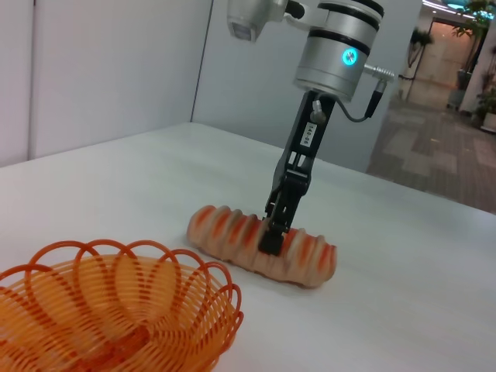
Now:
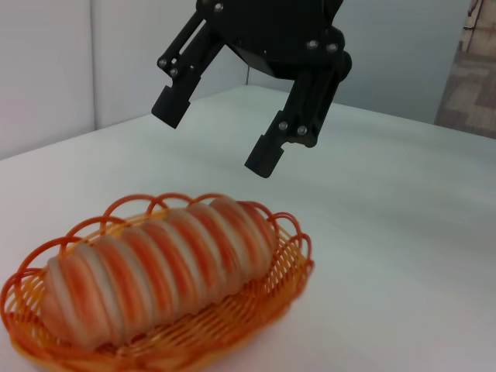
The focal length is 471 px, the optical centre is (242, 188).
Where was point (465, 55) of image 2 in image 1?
[404, 103]
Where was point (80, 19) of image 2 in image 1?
[19, 50]
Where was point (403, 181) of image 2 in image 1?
[332, 229]
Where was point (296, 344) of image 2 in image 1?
out of view
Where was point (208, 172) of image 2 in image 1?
[142, 211]
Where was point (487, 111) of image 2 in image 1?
[422, 157]
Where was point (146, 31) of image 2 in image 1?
[90, 65]
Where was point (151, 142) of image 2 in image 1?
[86, 176]
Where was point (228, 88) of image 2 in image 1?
[172, 124]
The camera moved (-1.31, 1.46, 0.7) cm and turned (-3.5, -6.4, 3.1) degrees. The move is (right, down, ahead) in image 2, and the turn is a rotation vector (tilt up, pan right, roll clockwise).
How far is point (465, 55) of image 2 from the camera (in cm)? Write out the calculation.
Same point in image 1: (404, 103)
Lens distortion: small
Corrected for the turn = (404, 103) rotated by (3.5, 6.4, -3.1) degrees = (462, 58)
Disparity in x = 462 - 465 = -3 px, too small to triangulate
Depth ≈ 370.1 cm
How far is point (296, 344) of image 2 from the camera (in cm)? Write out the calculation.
Same point in image 1: out of view, so can't triangulate
Depth ≈ 28.0 cm
